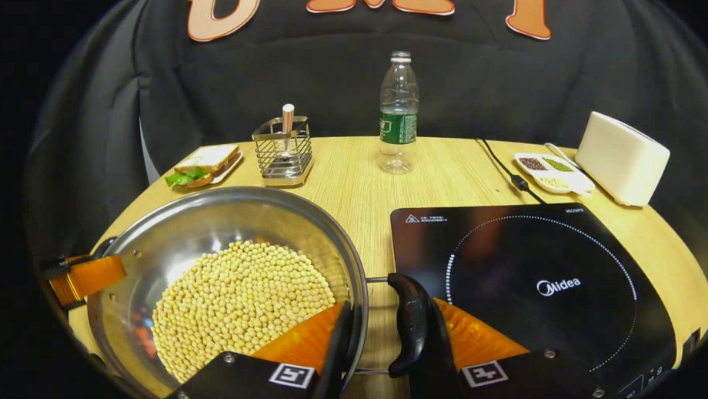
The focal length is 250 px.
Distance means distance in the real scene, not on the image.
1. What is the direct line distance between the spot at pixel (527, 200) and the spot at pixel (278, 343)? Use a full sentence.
As the crow flies, the spot at pixel (527, 200) to the spot at pixel (278, 343) is 41 centimeters.
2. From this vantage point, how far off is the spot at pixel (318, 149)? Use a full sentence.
The distance between the lens and the spot at pixel (318, 149) is 55 centimeters.
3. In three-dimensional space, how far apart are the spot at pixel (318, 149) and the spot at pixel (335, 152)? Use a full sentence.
Measured point to point, the spot at pixel (318, 149) and the spot at pixel (335, 152) are 5 centimeters apart.
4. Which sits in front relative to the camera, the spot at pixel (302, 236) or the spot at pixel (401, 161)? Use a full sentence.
Of the spot at pixel (302, 236) and the spot at pixel (401, 161), the camera is closer to the spot at pixel (302, 236).
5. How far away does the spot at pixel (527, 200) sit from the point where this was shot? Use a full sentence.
The distance from the camera to the spot at pixel (527, 200) is 33 centimeters.
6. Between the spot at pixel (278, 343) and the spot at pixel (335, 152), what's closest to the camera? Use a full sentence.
Between the spot at pixel (278, 343) and the spot at pixel (335, 152), the one closer to the camera is the spot at pixel (278, 343).
